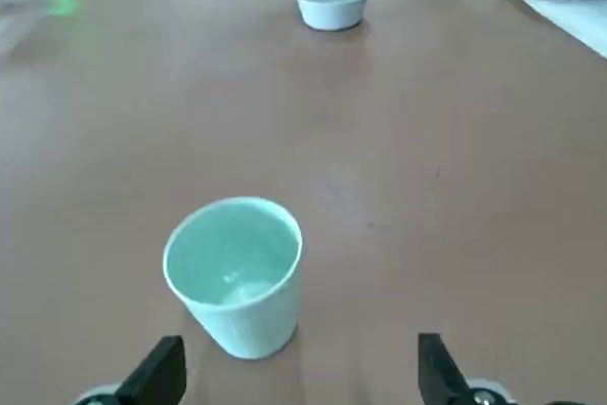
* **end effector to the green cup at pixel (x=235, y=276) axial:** 0.124 m
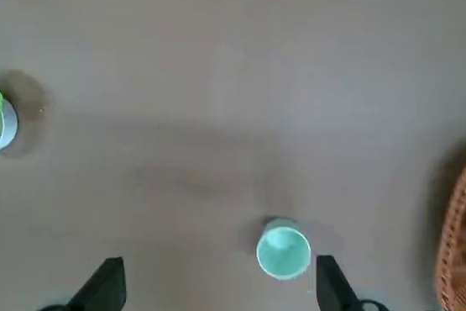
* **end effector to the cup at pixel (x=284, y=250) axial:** 0.365 m
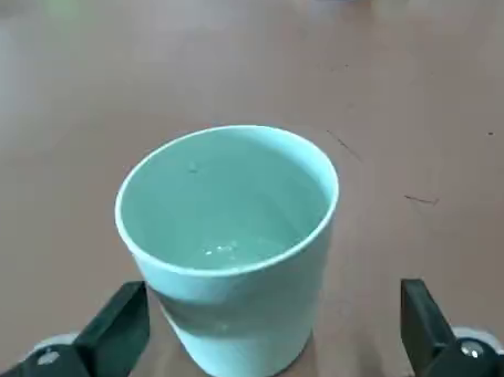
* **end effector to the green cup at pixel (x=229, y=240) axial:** 0.050 m
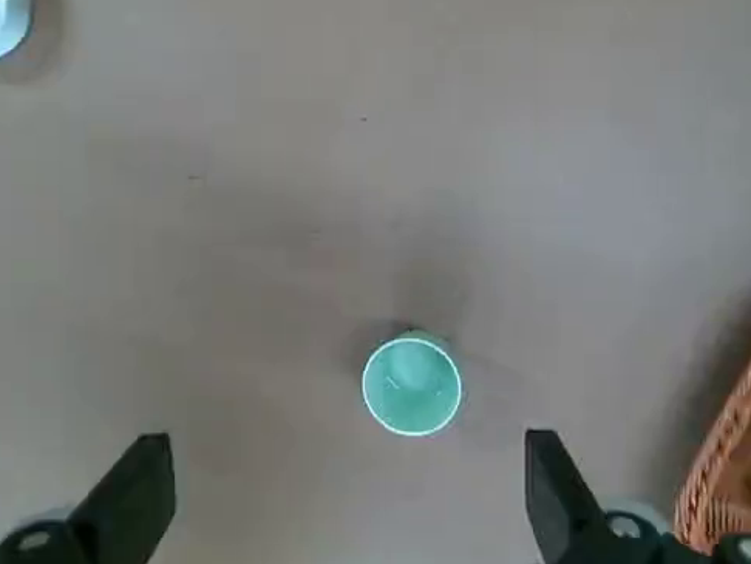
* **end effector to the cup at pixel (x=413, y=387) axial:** 0.359 m
